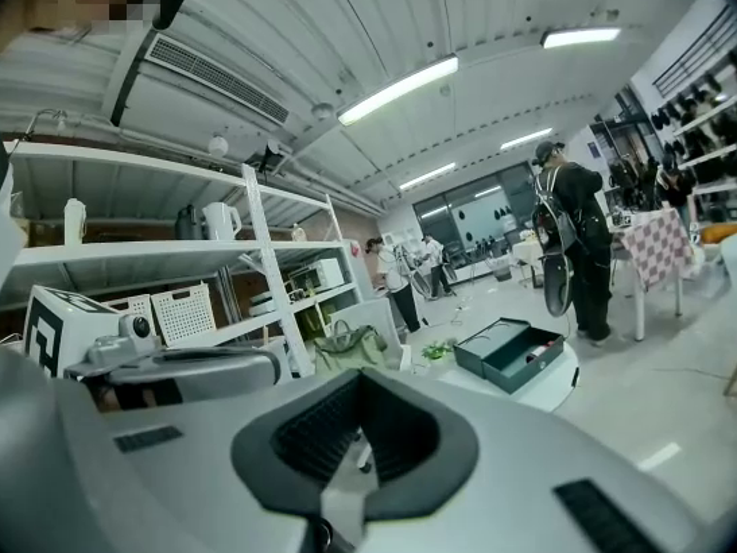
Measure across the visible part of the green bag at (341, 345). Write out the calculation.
Real size: about 46.0 cm
Edge pixels: (315, 347), (385, 342)
Size in pixels = sqrt((385 - 315)^2 + (347 - 342)^2) = 70 px
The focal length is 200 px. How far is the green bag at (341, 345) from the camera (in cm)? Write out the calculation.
Depth = focal length * real size / size in pixels = 200 * 46.0 / 70 = 131.4 cm
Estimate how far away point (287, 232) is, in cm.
222.0
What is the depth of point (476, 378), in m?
0.524
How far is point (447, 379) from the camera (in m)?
0.577
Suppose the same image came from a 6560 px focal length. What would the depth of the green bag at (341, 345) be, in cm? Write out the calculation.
Depth = focal length * real size / size in pixels = 6560 * 46.0 / 70 = 4310.9 cm
